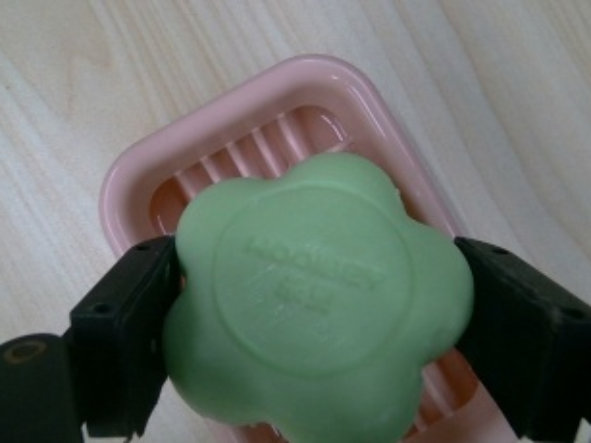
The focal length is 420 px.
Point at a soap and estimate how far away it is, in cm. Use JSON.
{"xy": [322, 303], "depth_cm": 7.2}
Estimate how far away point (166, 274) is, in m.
0.083
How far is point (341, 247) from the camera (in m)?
0.073
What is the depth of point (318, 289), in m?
0.072
